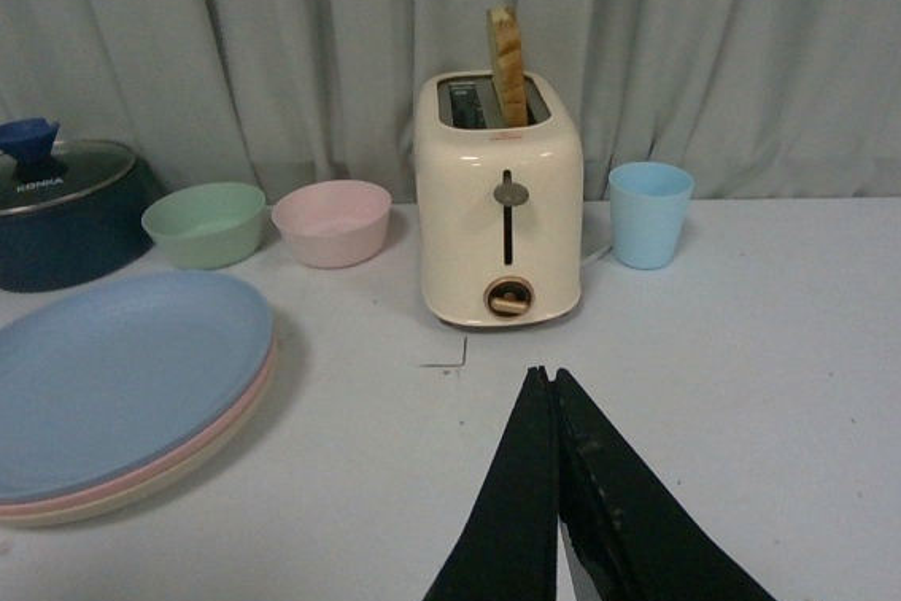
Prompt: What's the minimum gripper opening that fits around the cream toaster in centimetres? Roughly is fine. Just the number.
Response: 13

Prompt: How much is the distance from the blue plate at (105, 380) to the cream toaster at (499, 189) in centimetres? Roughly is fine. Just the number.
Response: 33

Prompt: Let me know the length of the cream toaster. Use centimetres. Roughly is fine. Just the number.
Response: 18

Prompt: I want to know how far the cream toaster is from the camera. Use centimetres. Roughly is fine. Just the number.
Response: 44

